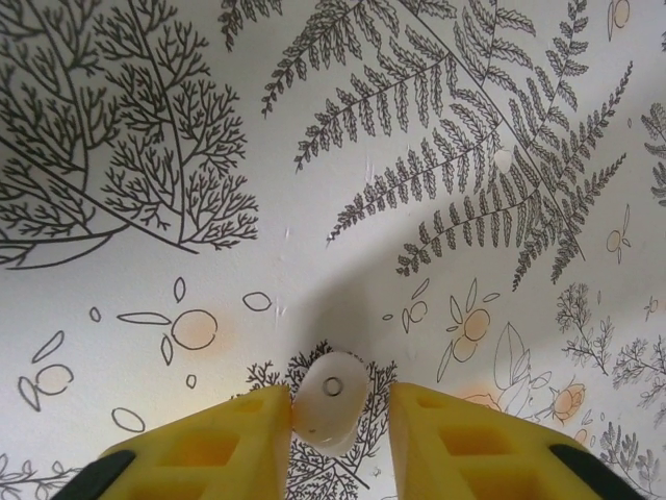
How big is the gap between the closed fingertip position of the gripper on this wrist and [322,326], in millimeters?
18

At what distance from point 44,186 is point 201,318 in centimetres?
3.6

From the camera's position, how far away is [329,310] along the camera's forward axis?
0.10 m

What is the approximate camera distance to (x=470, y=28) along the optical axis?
0.10 metres

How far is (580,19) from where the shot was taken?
0.11 metres

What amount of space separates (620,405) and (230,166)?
20.1 centimetres

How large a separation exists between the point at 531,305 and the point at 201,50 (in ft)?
0.39

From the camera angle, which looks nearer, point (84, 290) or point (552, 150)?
point (84, 290)

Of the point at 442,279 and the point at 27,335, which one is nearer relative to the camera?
the point at 27,335

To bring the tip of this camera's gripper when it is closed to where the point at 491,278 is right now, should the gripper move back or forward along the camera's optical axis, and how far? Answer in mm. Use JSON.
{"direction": "forward", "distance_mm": 27}

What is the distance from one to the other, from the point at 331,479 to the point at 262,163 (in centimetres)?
8.7

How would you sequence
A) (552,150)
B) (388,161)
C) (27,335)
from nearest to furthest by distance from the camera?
(27,335) → (388,161) → (552,150)

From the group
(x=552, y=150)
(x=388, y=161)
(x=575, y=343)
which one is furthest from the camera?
(x=575, y=343)

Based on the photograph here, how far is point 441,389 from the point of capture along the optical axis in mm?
123

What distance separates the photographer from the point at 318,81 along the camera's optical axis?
0.08 meters

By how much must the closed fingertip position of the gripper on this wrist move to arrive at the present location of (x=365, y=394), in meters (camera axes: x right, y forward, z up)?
(0.006, 0.008, -0.001)

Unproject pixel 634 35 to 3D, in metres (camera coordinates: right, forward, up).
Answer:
(0.090, 0.122, 0.065)

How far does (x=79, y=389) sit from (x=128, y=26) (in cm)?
6.5

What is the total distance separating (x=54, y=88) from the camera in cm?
6.3

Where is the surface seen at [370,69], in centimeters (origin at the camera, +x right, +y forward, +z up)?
(0.7, 8.6, 3.8)

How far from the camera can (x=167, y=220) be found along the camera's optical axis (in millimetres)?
75

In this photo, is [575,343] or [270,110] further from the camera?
[575,343]

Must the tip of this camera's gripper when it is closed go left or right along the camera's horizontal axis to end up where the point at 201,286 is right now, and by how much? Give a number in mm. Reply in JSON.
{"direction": "left", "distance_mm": 28}

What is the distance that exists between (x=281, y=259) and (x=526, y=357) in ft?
0.32

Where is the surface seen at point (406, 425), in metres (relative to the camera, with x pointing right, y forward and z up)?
(0.013, 0.075, -0.032)

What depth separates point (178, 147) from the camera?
0.240 feet

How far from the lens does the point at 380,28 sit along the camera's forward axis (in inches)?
3.33
